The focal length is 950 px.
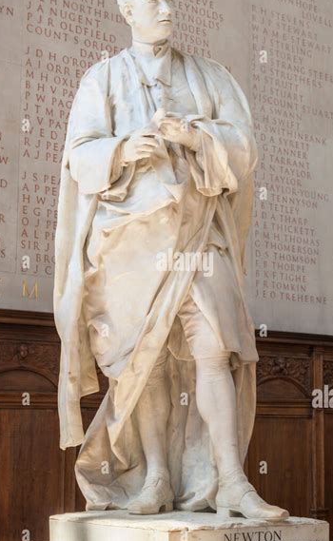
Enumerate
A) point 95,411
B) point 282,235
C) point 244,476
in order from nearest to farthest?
point 244,476 < point 95,411 < point 282,235

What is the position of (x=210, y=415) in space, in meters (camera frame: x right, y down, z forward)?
(0.14, 0.48, 3.08)

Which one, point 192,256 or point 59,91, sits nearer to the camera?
point 192,256

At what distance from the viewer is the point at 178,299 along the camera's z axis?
3100mm

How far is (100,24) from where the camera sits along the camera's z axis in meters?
6.07

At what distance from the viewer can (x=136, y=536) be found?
2811 mm

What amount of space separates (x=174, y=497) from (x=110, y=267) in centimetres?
83

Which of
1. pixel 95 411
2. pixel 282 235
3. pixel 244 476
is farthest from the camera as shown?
pixel 282 235

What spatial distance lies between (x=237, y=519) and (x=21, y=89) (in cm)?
348

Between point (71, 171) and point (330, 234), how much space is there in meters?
4.19

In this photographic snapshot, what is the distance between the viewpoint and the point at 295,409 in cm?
652

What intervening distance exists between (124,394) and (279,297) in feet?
12.2

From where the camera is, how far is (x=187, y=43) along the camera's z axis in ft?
21.4

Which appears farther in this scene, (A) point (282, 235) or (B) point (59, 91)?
(A) point (282, 235)

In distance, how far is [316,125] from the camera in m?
7.23

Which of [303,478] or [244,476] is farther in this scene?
[303,478]

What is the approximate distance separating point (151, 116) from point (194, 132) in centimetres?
29

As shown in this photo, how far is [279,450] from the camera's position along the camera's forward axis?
6365mm

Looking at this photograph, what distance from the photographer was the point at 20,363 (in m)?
5.30

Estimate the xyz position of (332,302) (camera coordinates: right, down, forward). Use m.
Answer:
(1.25, 0.24, 7.13)

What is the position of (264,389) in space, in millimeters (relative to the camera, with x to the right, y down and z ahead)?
(663, 809, 6417)

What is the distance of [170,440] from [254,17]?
438 centimetres

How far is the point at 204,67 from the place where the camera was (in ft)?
11.6
